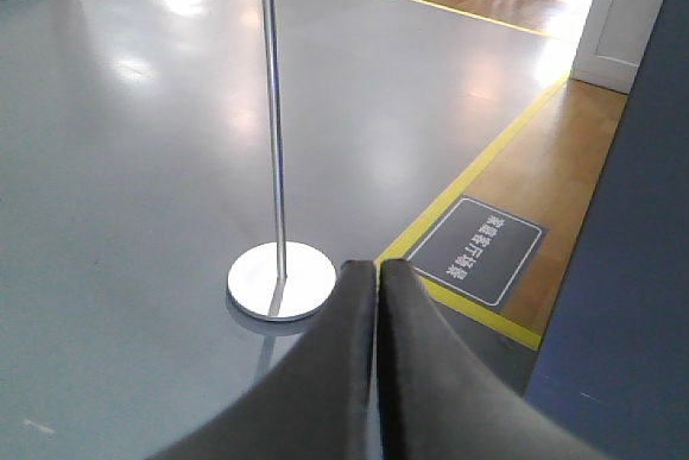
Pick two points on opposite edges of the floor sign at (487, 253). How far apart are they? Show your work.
Real size ≈ 29.1 cm
Opposite edges: (432, 227), (521, 270)
Size in the image = √((521 − 432)² + (270 − 227)²) = 99 px
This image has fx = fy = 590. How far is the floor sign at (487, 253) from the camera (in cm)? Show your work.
Distance = focal length × real size ÷ size in the image = 590 × 29.1 ÷ 99 = 173.4 cm
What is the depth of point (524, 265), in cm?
169.6
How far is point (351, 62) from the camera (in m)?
2.898
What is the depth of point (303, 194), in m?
1.906
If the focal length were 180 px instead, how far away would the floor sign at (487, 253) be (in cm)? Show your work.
Distance = focal length × real size ÷ size in the image = 180 × 29.1 ÷ 99 = 52.9 cm
